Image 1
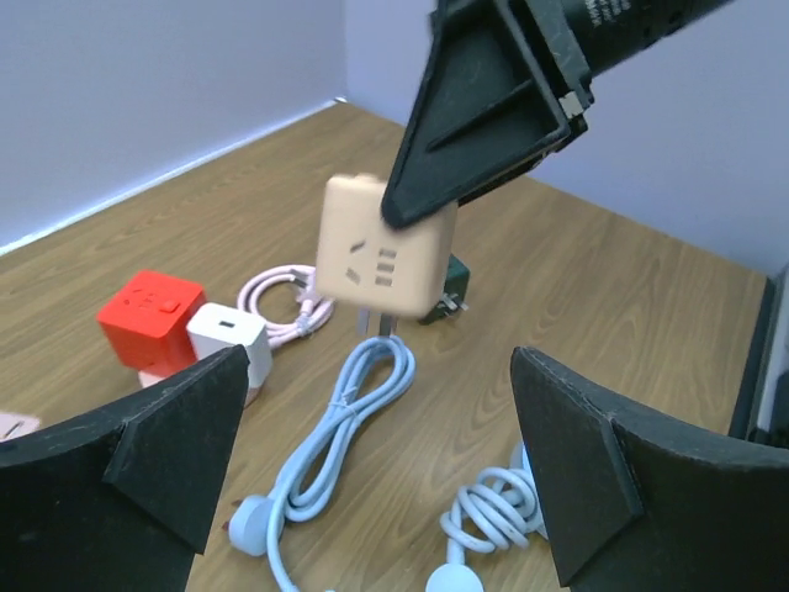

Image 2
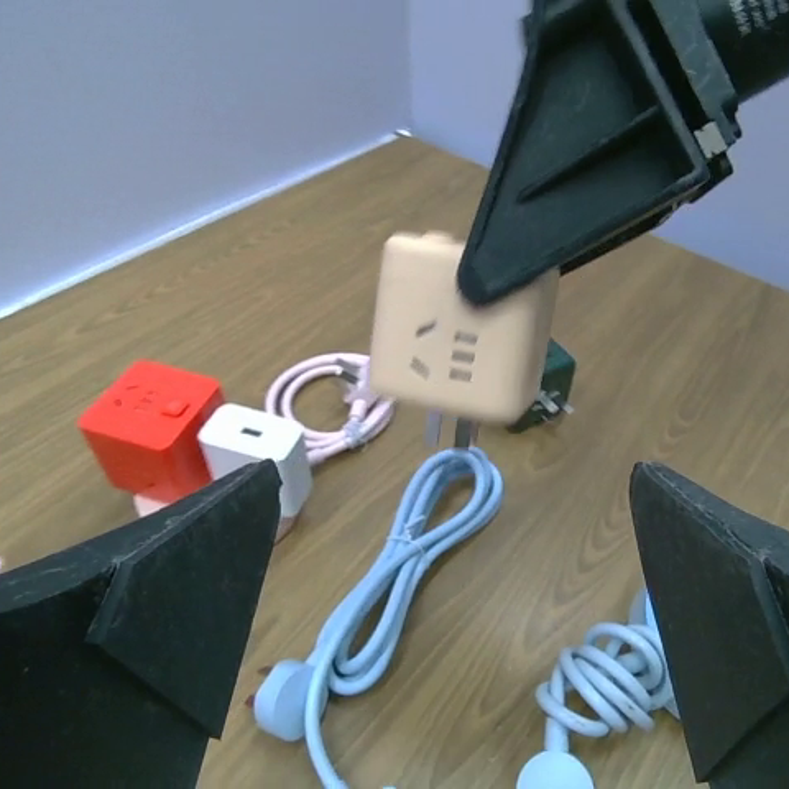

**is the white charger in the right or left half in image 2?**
left

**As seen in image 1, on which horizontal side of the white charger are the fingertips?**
right

